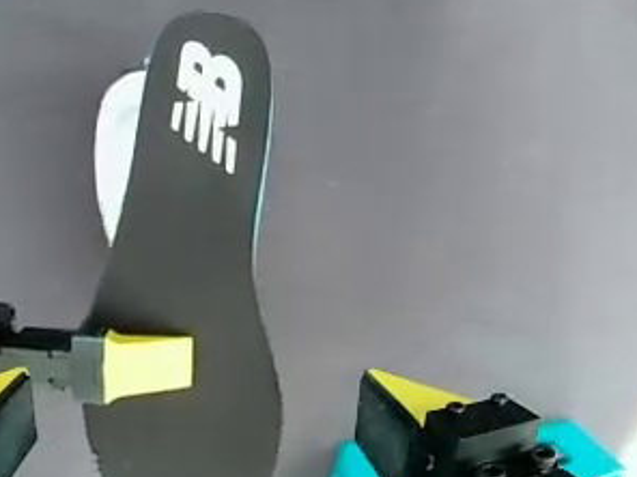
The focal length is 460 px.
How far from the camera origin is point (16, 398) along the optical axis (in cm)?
8.7

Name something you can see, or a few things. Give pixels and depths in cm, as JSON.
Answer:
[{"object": "insole", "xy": [192, 237], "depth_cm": 17.1}, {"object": "shoe", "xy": [121, 136], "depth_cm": 28.7}]

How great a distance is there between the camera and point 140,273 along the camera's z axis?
165 mm

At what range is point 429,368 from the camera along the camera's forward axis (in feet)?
1.58

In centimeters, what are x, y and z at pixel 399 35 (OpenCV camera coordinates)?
(8.7, -19.1, 40.7)

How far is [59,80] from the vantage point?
1.124 feet

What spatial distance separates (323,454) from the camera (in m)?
0.48

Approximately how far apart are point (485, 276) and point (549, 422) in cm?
28.0

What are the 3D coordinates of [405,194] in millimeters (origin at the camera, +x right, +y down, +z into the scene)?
(86, -41, 437)

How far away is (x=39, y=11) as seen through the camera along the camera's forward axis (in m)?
0.32

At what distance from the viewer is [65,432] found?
0.41m

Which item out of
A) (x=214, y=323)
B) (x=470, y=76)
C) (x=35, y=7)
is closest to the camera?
(x=214, y=323)

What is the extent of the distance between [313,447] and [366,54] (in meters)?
0.41

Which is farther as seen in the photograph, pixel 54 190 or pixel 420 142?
pixel 420 142

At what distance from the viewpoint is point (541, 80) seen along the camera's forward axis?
1.489 feet

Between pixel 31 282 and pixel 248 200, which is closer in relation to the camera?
pixel 248 200

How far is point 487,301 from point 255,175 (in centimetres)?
38.6

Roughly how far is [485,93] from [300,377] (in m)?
0.34
